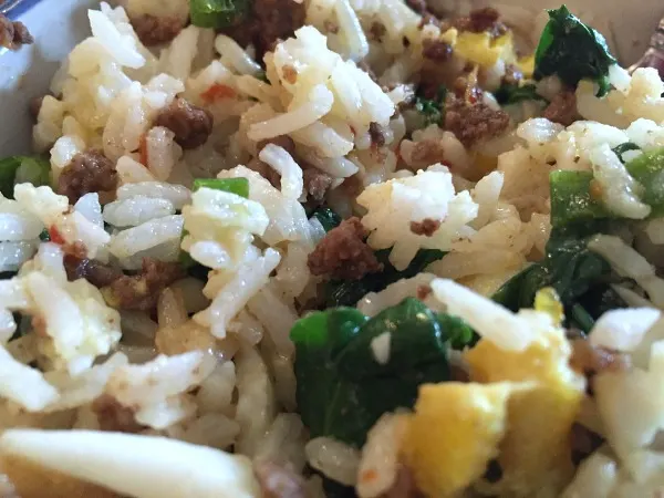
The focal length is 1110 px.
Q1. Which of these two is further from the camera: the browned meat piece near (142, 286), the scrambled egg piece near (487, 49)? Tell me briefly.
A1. The scrambled egg piece.

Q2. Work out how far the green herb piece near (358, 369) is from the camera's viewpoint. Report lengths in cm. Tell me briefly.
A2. Close to 10.9 centimetres.

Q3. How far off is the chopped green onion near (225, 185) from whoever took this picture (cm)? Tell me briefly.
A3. Somewhere near 12.3 centimetres.

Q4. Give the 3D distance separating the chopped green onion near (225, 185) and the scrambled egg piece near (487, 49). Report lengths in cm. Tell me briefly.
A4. It comes to 5.3 centimetres.

